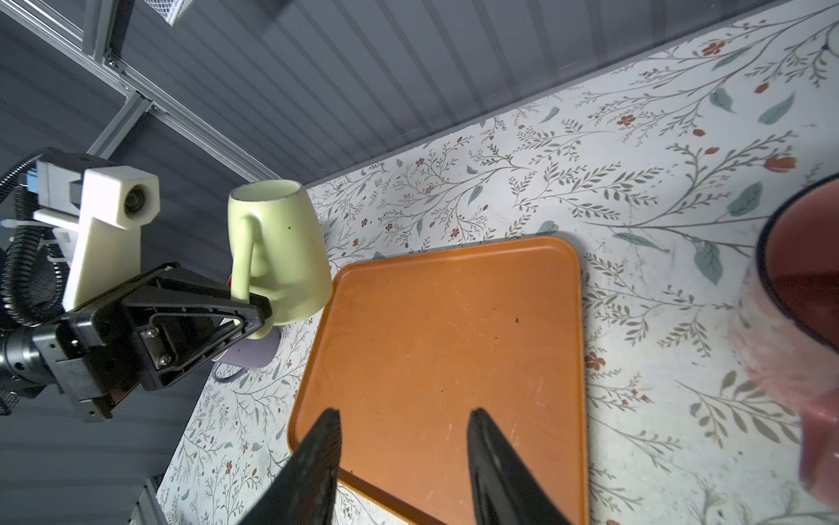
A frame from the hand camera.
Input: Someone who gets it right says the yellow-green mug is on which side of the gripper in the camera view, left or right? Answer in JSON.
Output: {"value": "left"}
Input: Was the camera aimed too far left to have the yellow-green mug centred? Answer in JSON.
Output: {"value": "no"}
